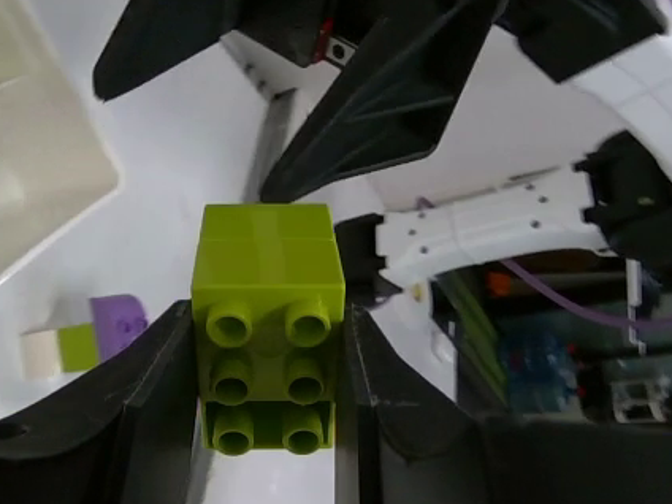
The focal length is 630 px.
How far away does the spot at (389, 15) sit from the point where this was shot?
18.4 centimeters
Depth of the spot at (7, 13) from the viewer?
36.2 centimeters
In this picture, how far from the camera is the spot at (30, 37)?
36.6 centimeters
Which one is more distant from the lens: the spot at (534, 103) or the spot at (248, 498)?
the spot at (534, 103)
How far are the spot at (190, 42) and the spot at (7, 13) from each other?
20.4 centimeters
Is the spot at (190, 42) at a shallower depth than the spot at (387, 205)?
yes
